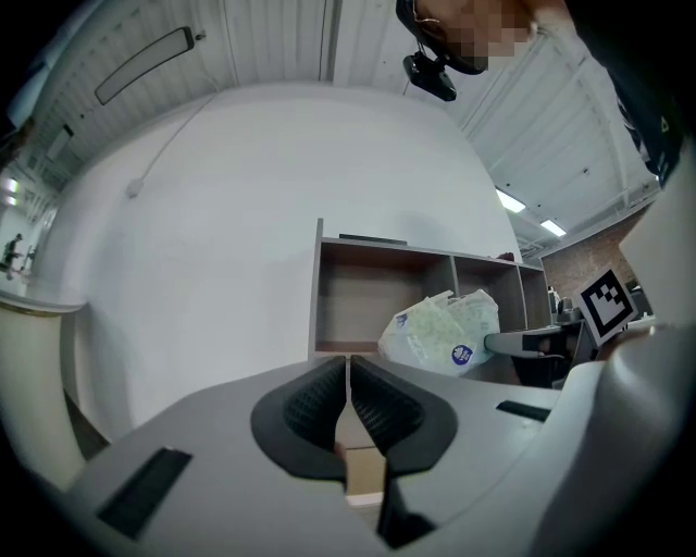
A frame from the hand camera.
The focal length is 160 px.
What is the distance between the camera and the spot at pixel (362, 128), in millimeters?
650 mm
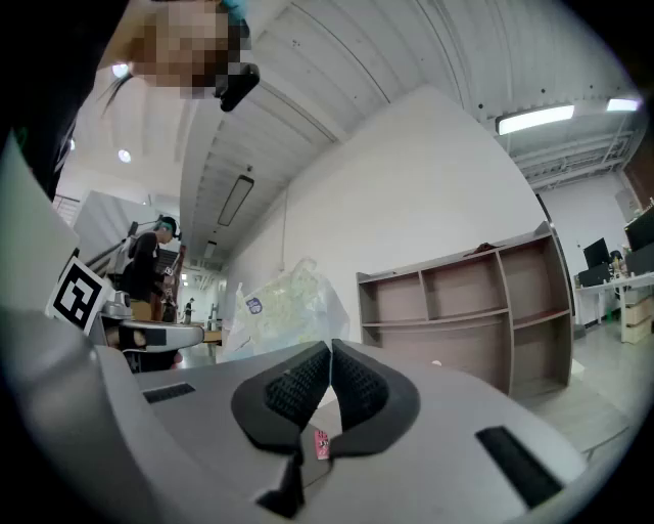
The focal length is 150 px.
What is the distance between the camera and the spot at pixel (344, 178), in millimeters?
1264 mm
